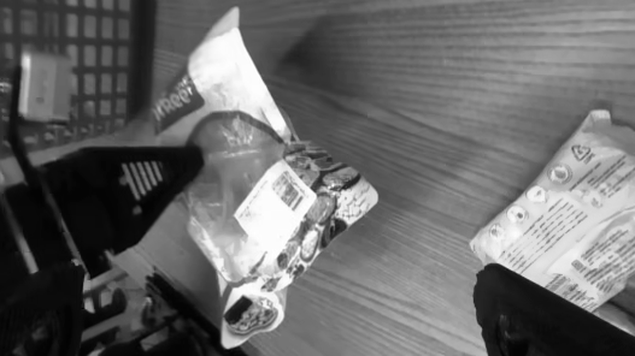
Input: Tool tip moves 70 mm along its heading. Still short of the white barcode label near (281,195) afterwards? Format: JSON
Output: {"value": true}
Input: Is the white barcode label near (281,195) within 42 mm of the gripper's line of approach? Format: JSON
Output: {"value": false}
